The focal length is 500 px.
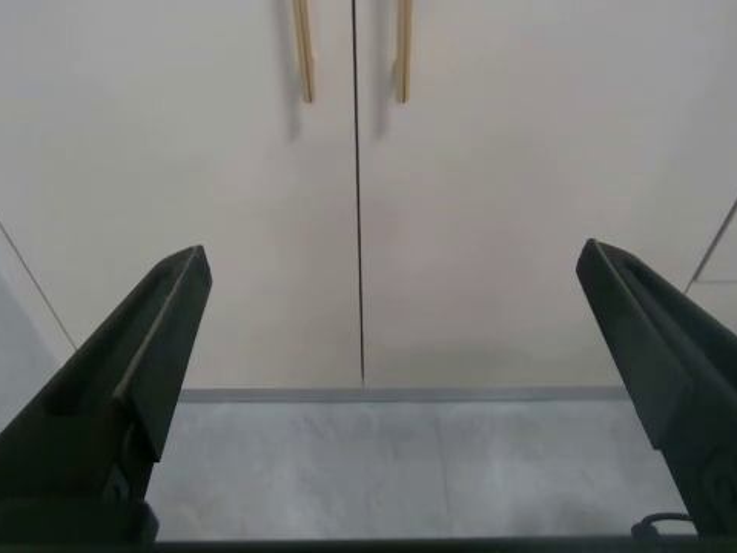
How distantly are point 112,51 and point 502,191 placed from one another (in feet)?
1.196

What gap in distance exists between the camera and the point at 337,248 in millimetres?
539

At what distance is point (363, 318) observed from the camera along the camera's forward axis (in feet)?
2.022

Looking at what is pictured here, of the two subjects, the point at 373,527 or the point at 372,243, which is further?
the point at 373,527

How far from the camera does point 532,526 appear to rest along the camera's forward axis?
2.263 ft

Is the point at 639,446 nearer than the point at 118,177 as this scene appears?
No

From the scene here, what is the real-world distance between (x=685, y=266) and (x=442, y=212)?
303 mm

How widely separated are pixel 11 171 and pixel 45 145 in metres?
0.051

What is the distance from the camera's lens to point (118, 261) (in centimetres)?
54.1

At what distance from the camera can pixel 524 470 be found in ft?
2.425

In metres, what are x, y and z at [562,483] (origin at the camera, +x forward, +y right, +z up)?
(0.729, 0.280, -0.299)

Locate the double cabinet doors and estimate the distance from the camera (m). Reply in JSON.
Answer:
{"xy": [361, 215], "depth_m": 0.513}

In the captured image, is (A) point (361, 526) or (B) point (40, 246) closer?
(B) point (40, 246)

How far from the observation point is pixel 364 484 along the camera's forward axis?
28.22 inches

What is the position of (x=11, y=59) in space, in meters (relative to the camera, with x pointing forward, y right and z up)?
(0.398, -0.288, 0.175)

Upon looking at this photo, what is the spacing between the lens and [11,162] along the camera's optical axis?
0.459m

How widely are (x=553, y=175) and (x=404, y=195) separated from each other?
0.477ft

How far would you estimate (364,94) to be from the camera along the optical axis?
429 mm
